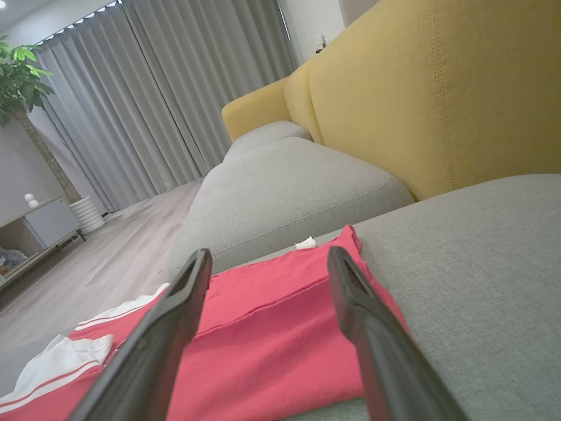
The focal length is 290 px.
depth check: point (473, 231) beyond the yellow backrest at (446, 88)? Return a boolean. False
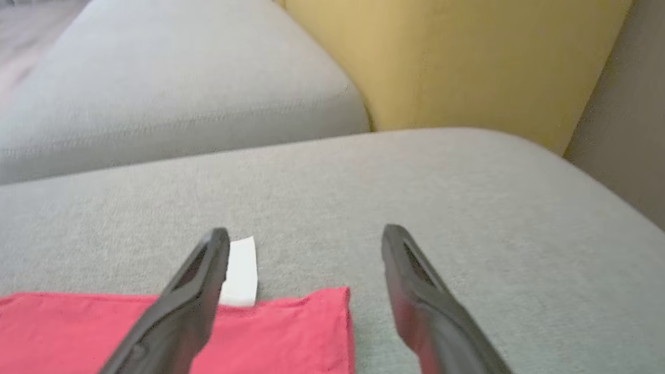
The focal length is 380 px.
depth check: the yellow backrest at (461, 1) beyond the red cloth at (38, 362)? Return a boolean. True
